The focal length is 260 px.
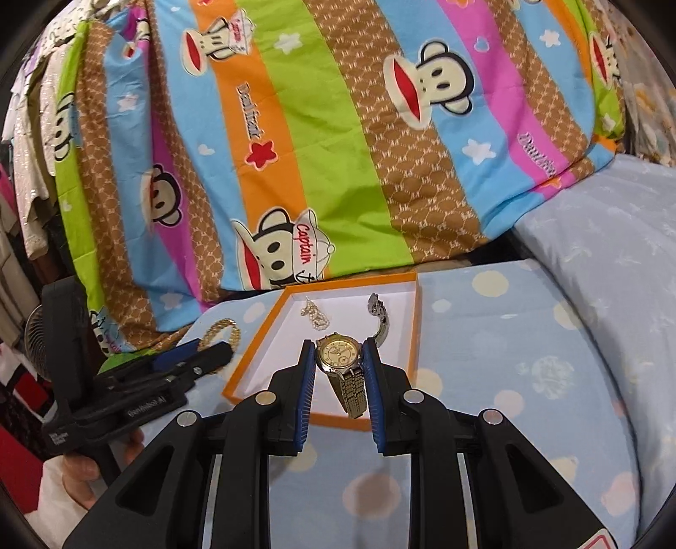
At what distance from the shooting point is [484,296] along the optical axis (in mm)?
292

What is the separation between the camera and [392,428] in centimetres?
6.7

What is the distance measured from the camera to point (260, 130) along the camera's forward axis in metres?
0.475

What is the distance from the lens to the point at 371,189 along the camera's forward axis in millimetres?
446

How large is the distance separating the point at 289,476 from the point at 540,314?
314 mm

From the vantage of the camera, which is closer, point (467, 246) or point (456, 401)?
point (456, 401)

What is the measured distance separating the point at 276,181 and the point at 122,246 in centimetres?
41.0

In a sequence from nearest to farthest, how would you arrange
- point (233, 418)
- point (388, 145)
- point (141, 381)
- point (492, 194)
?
point (233, 418) < point (141, 381) < point (492, 194) < point (388, 145)

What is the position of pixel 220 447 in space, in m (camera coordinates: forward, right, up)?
(0.061, -0.035, -0.048)

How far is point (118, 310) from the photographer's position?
0.517 metres

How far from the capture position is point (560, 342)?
19.5cm

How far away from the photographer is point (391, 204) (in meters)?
0.454

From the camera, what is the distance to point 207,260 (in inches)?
23.18

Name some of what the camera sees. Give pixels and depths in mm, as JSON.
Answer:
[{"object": "gold watch", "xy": [338, 352], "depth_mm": 123}]

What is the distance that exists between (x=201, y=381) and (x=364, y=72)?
0.644m

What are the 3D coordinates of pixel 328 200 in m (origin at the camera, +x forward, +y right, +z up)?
(0.473, -0.020, 0.157)

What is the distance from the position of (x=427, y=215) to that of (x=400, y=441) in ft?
1.304

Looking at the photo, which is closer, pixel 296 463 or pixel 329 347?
pixel 329 347
